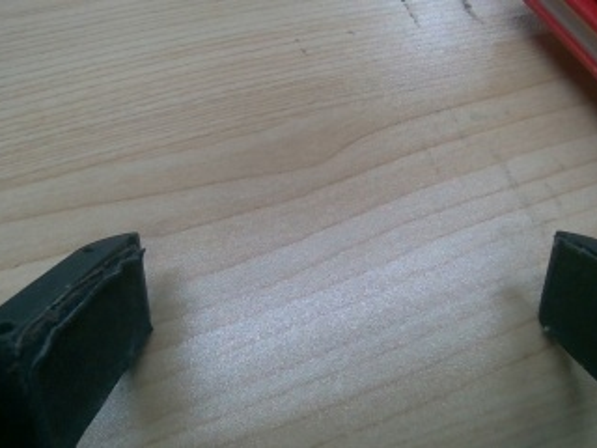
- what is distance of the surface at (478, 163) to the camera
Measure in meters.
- 0.116 m or so.
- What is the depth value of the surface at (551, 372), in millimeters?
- Its depth is about 91 mm.
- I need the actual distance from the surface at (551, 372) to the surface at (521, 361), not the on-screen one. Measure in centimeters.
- My estimate is 0.7 cm.
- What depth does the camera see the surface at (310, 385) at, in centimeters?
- Depth: 9.1 cm.
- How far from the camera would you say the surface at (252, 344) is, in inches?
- It's about 3.7 in away.
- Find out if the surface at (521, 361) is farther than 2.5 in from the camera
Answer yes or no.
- yes
